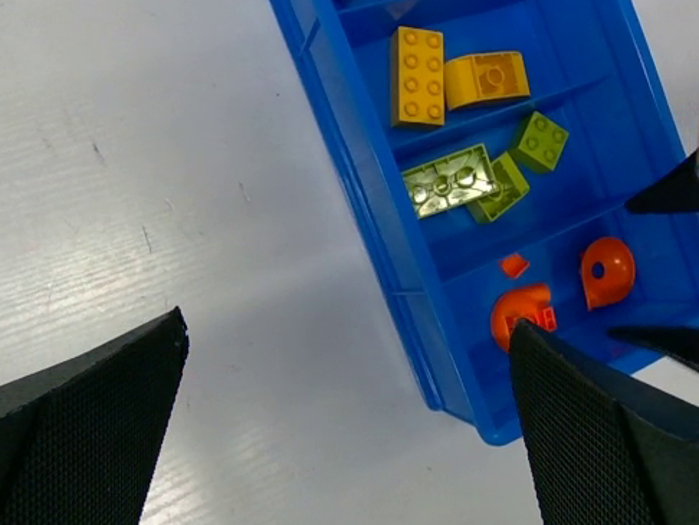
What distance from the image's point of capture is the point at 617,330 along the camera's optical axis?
0.31 m

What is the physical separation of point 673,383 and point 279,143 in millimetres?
356

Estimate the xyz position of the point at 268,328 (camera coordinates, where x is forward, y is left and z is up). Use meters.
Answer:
(0.356, 0.051, -0.041)

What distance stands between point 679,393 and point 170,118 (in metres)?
0.43

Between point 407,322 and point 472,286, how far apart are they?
58mm

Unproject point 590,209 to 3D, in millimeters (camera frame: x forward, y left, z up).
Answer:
(407, -177, 39)

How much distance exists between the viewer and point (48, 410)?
3.48 inches

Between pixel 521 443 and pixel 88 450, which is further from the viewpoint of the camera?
pixel 521 443

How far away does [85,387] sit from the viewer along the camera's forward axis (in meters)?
0.10

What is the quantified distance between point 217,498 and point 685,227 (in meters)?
0.34

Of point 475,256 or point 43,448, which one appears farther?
point 475,256

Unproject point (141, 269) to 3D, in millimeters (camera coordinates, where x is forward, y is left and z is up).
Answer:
(338, 124, -4)

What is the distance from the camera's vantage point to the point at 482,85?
15.13 inches

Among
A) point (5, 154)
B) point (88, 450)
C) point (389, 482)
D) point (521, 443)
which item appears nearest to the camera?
point (88, 450)

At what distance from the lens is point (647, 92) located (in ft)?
1.13

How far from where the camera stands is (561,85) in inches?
16.11

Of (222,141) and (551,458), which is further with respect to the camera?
(222,141)

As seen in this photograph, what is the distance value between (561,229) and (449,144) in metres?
0.09

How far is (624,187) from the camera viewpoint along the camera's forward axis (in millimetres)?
392

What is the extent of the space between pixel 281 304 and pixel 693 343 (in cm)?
22.8

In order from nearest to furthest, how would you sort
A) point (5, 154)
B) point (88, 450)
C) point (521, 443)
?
point (88, 450) → point (5, 154) → point (521, 443)

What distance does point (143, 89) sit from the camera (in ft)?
1.13

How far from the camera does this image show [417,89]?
1.194 ft
